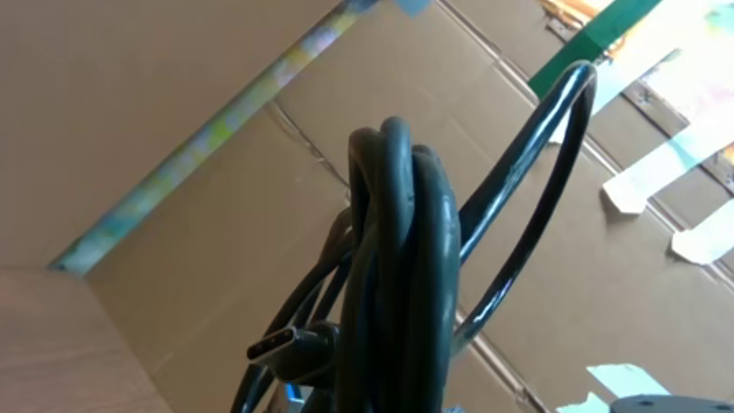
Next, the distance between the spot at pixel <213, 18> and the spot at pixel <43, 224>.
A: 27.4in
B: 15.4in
B
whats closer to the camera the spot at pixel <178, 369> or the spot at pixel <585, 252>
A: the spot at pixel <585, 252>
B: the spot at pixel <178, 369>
A
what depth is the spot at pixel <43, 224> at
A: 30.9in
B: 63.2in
A
